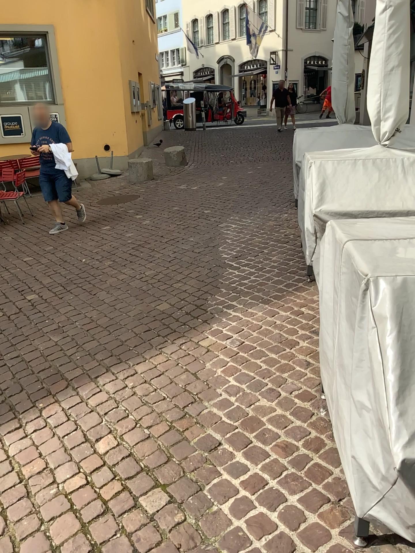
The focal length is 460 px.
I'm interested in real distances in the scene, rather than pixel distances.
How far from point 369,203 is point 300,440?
189 cm

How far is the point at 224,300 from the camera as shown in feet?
11.5

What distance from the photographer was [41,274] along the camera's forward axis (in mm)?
4719

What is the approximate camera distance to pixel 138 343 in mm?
3047

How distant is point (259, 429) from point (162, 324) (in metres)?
1.34

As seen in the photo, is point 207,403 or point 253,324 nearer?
point 207,403

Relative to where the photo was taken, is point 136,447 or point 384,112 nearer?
point 136,447

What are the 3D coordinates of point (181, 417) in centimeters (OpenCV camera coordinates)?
(-12, 72, 226)

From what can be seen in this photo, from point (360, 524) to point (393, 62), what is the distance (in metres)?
3.14

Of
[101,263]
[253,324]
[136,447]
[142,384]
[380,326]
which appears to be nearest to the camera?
[380,326]

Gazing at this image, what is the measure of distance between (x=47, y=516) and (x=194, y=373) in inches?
41.7

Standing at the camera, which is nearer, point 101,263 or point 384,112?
point 384,112

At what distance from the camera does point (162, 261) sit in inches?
180

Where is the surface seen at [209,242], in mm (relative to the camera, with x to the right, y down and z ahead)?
(33, -307, 4945)

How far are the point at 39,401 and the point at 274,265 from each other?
2315mm

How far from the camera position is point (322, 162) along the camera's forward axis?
346 centimetres

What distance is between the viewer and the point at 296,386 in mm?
2373

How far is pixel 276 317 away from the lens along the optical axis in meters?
3.12

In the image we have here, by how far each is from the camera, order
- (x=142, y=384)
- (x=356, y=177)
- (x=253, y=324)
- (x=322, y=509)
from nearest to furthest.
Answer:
(x=322, y=509)
(x=142, y=384)
(x=253, y=324)
(x=356, y=177)

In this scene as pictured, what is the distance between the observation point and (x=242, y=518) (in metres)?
1.66

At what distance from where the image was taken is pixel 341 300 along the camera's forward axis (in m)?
1.67

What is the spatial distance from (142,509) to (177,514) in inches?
5.5

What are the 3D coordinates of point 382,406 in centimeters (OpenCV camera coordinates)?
(43, 33, 113)
